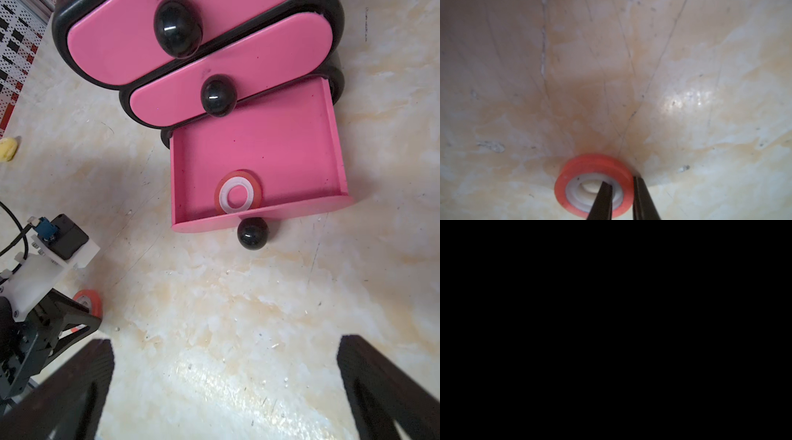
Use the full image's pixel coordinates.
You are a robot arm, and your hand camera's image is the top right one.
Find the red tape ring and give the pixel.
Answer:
[592, 162]

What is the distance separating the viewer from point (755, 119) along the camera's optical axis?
7.0 centimetres

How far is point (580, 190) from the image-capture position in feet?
0.314

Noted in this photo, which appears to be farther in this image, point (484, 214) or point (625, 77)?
point (484, 214)

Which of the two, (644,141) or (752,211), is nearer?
(644,141)

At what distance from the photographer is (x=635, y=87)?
0.066 metres

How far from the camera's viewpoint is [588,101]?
0.070 meters

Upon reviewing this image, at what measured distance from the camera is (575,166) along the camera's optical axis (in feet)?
0.270

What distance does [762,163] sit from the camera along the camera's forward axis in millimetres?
83

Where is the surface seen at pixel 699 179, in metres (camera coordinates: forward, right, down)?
(0.091, 0.059, 0.046)

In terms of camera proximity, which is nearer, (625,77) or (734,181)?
(625,77)

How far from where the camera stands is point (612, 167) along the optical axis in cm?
8.1

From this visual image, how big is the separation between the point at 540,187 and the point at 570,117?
6.4 cm

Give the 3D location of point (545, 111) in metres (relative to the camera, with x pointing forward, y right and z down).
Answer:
(0.074, -0.039, 0.001)

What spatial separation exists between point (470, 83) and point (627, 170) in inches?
3.81

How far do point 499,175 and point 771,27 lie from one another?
0.172 meters

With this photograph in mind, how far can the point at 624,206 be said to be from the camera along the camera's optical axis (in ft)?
0.217

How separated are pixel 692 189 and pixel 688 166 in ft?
0.077
